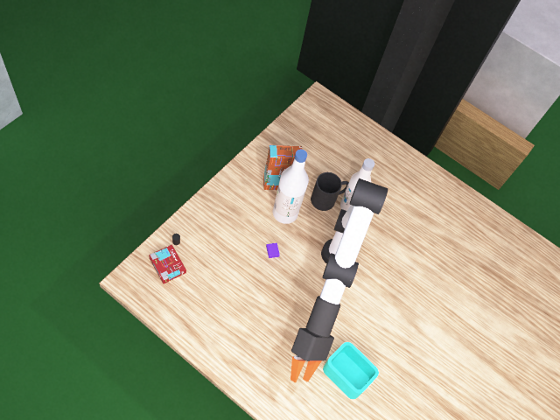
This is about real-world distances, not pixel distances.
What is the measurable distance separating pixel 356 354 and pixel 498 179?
172.5 cm

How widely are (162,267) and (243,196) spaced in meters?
0.332

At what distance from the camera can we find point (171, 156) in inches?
113.49

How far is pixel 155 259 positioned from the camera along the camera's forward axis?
1664mm

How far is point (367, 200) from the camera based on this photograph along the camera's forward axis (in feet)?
4.130

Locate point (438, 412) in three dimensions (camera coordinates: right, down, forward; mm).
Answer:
(408, 520, 1584)

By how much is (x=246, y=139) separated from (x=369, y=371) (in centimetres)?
164.3

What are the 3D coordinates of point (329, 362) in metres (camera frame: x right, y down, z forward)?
(0.124, 0.382, 1.542)

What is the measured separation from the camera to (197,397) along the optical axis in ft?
7.737

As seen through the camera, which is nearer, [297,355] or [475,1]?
[297,355]

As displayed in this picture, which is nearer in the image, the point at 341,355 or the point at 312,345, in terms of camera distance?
the point at 312,345

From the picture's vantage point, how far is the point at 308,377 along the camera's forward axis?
1382 mm

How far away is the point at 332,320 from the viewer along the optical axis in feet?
4.397

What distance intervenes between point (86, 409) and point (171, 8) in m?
2.126

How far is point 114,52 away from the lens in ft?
10.328

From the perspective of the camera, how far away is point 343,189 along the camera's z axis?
1.842 m

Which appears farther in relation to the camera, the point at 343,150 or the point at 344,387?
the point at 343,150
